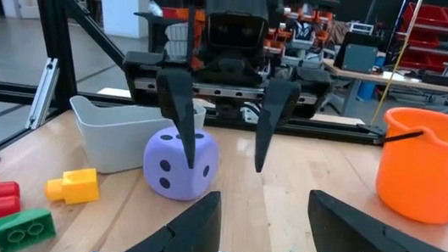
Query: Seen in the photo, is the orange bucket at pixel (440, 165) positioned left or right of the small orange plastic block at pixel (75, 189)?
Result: Right.
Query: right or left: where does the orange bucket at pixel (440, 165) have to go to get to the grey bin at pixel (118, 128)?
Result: Left.
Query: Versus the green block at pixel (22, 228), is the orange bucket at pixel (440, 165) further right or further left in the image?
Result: Right.
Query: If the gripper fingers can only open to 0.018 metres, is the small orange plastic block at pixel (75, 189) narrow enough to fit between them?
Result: No.
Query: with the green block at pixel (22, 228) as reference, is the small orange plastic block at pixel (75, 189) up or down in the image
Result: Up.
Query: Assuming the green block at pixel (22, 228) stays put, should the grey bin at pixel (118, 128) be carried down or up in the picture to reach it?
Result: Down.
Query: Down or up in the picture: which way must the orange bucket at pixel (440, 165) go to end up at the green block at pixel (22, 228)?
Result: Down.
